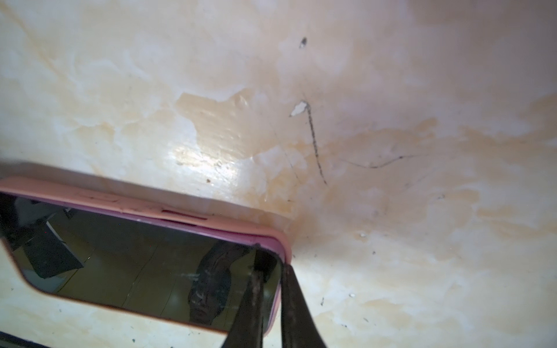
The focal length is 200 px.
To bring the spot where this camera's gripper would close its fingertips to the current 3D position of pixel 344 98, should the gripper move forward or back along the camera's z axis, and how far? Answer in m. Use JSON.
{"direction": "back", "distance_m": 0.021}

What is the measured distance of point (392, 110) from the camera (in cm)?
7.3

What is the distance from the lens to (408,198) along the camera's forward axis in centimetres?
8.6

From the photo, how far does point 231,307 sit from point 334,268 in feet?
0.201

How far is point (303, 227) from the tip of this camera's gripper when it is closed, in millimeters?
28

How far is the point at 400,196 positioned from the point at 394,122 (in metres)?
0.031

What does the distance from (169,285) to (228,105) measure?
98 mm

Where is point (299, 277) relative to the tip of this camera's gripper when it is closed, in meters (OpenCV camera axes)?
(0.017, 0.008, 0.014)

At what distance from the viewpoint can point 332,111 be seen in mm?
75

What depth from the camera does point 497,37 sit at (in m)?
0.063

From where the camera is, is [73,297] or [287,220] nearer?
[287,220]

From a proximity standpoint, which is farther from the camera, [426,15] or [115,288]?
[115,288]

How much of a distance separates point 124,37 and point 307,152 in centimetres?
8.0

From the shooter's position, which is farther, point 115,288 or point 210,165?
point 115,288

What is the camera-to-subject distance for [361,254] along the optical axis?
0.099 metres

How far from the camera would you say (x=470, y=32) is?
2.48 inches

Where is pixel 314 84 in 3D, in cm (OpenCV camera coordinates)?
(1.7, -2.8, 7.2)

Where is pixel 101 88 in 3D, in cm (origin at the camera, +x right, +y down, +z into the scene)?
(-6.8, -2.9, 7.9)

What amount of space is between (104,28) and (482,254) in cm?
18.4

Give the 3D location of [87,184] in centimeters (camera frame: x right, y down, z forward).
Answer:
(-9.0, 0.9, 9.7)

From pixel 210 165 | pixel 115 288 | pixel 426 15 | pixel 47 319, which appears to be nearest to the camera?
pixel 426 15

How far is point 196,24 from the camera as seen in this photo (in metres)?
0.068

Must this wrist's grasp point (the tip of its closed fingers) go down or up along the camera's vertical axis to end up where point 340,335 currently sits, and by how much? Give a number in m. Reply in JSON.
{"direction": "down", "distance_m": 0.051}

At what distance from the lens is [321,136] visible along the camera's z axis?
79mm

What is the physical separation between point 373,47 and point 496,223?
0.301ft

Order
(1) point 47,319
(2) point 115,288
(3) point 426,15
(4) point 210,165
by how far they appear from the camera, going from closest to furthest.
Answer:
(3) point 426,15
(4) point 210,165
(2) point 115,288
(1) point 47,319

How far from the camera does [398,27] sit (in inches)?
2.51
